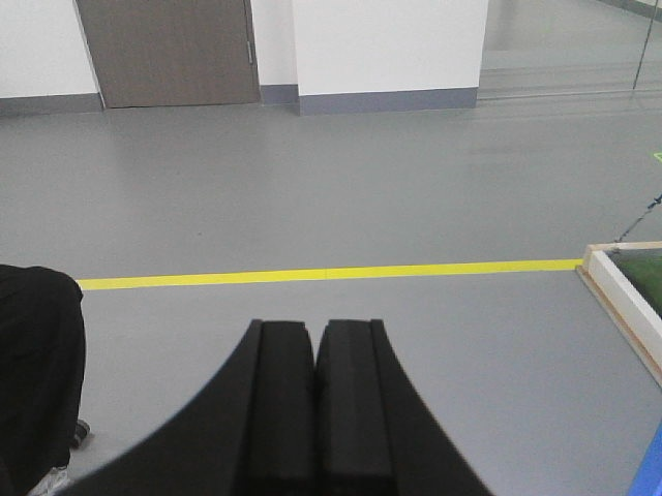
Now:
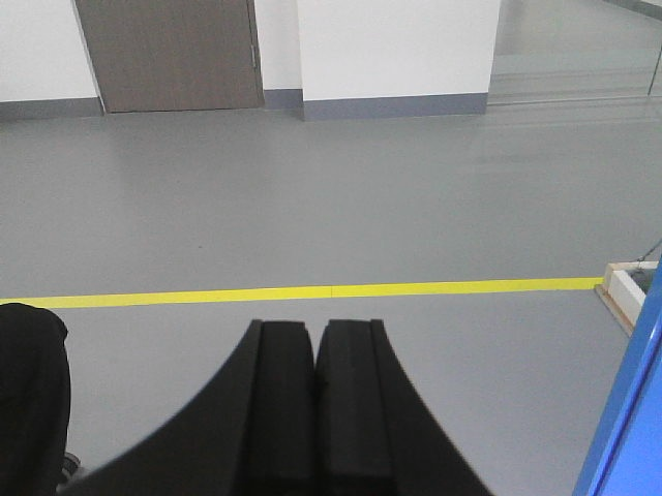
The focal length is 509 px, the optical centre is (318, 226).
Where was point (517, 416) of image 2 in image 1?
[499, 384]
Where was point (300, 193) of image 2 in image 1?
[296, 184]
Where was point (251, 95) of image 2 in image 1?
[248, 90]
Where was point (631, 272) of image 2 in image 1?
[609, 252]
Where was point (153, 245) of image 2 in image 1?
[154, 232]
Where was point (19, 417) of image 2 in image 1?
[36, 371]
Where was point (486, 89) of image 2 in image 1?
[476, 84]
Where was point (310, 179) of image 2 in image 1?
[306, 170]
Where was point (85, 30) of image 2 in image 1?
[85, 27]
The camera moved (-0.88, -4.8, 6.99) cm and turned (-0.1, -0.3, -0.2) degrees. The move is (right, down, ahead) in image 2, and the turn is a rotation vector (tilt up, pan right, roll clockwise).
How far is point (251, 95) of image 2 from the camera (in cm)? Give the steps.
In image 1: (248, 90)
Lens distortion: small
Without the rotation = (248, 90) rotated by (0.1, 0.3, 0.2) degrees = (251, 89)
Shift in y = 89 - 95 = -6 px, too small to triangulate
Depth ~ 289.7 cm
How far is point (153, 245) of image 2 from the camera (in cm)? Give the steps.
In image 1: (154, 232)
Lens distortion: small
Without the rotation = (154, 232) rotated by (0.1, 0.3, 0.2) degrees = (157, 231)
Shift in y = 231 - 245 = -14 px
Pixels from centre = 231 - 226 = 5 px
Depth = (focal length * move down - pixels from centre * move ahead) / shift = (509 * (-4.8) - 5 * 6.99) / (-14) = (-2443.2 - 34.95) / (-14) = -2478.15 / (-14) = 177.0 cm
